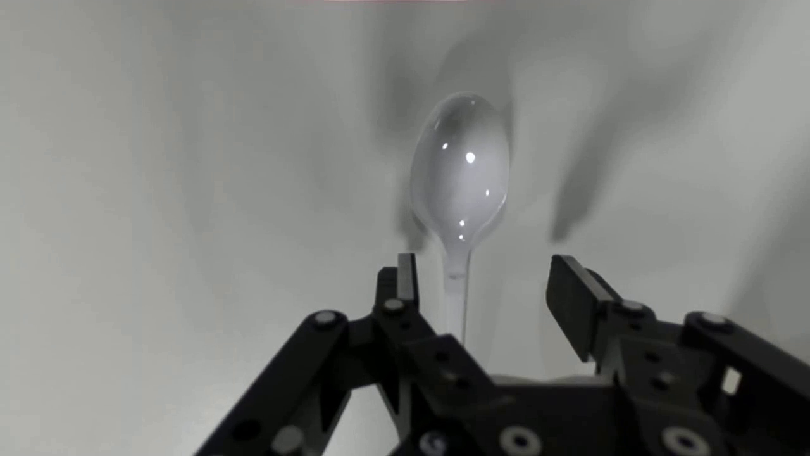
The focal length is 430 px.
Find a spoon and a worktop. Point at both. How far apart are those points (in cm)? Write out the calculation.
Spoon: at (459, 183), depth ≈ 15.7 cm
Worktop: at (190, 254), depth ≈ 17.1 cm
Gap in the image plane ≈ 10.8 cm
Depth gap = 17.1 − 15.7 = 1.4 cm
Total distance = √(gap in the image plane² + depth gap²) = √(10.8² + 1.4²) = 10.9 cm
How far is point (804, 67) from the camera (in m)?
0.16
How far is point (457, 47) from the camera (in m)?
0.16
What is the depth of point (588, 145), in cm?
16.8
